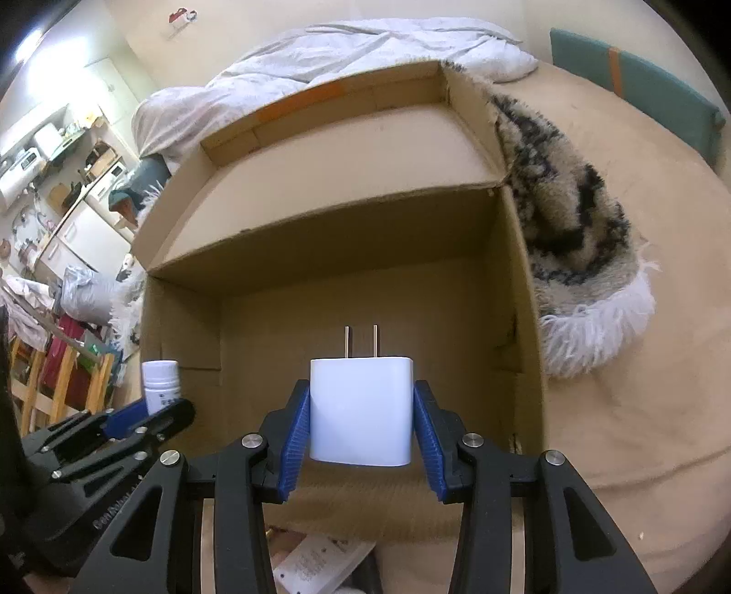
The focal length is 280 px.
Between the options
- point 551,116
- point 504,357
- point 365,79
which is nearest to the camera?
point 504,357

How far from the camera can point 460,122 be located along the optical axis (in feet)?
0.557

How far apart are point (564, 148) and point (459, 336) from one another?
18.9 cm

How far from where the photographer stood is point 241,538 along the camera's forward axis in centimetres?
4.0

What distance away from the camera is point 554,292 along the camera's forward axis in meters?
0.186

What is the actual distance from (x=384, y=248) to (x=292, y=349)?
0.123 metres

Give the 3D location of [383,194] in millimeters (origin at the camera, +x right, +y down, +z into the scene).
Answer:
(10, -64, 138)

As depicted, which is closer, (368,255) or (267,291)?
(368,255)

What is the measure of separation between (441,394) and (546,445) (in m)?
0.110

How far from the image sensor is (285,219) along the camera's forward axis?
152mm

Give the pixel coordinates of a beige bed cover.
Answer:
[639,366]

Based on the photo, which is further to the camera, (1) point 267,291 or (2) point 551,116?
(2) point 551,116

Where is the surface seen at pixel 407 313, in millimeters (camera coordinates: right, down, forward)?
(35, -3, 225)

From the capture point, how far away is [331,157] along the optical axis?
0.593 feet

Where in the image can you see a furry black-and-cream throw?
[571, 238]

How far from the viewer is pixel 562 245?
0.663 feet

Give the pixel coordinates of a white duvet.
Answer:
(365, 50)

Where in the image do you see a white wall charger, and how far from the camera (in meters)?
[361,409], 0.102 meters

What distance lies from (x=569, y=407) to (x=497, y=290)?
0.122 meters

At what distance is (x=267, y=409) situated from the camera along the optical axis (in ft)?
0.805

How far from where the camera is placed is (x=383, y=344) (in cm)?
22.7
